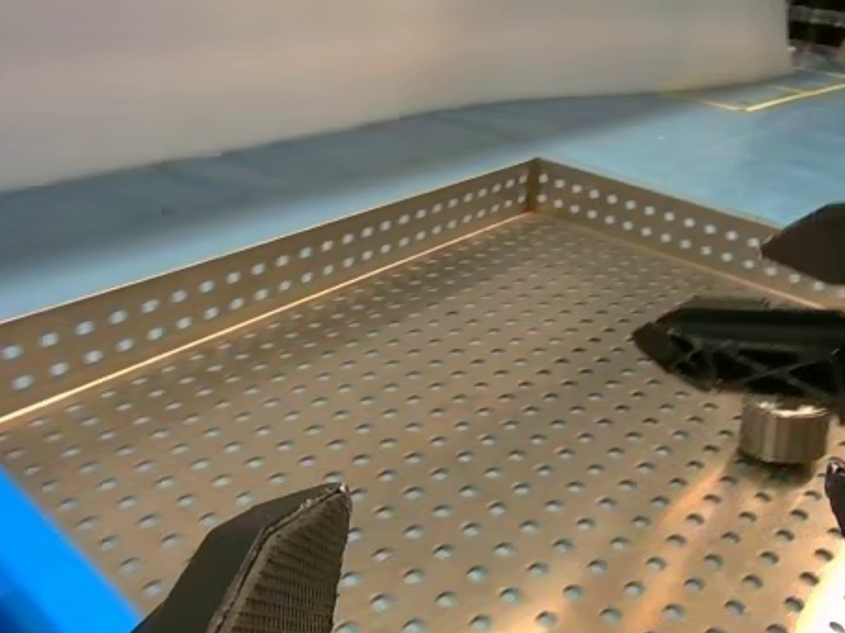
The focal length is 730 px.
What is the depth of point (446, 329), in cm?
38.3
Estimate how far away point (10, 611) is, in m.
0.18
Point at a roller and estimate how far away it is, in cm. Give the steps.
Pixel: (784, 427)
Edges: (742, 428), (827, 442)
Size in pixels = √((827 − 742)² + (442 − 428)²) = 86 px
True size ≈ 3.4 cm
Distance from the camera = focal length × true size ÷ size in pixels = 730 × 3.4 ÷ 86 = 28.9 cm
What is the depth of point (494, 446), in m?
0.31
